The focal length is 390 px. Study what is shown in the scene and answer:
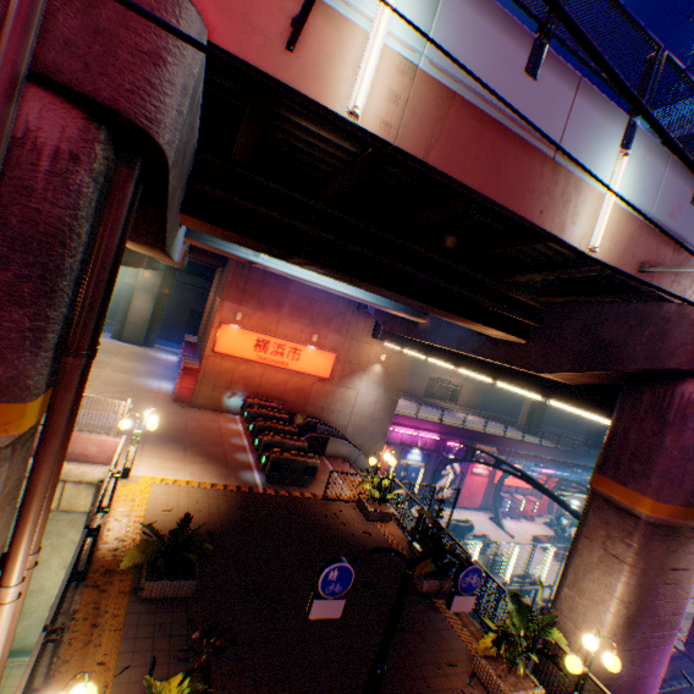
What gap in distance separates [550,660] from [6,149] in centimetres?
1241

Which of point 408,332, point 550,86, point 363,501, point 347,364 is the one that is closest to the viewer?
point 550,86

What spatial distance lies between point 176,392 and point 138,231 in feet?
52.8

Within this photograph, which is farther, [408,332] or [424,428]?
[424,428]

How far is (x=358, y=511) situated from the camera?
1469cm

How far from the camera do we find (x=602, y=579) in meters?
8.61

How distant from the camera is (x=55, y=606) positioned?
6.19 meters

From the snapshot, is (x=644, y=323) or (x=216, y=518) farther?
(x=216, y=518)

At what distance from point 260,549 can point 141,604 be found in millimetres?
3320

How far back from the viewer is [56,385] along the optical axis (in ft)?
14.1

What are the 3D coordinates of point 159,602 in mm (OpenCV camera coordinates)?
(-3806, 5218, 8203)

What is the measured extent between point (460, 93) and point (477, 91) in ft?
0.97

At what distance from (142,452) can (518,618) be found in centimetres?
1272

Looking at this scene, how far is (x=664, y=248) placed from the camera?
788 cm

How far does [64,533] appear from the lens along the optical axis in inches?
491

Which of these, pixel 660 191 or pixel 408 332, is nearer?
pixel 660 191

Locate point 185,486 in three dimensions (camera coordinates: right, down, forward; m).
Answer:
(-5.19, 4.51, 12.90)

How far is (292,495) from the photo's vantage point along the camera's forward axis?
47.3ft

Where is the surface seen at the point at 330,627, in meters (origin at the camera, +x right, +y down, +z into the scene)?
(-0.35, 6.25, 8.80)

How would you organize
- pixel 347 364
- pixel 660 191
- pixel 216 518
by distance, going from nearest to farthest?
pixel 660 191, pixel 216 518, pixel 347 364

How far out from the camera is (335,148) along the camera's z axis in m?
6.73

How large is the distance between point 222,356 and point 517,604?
17.1 meters

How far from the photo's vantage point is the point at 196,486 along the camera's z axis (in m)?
13.1
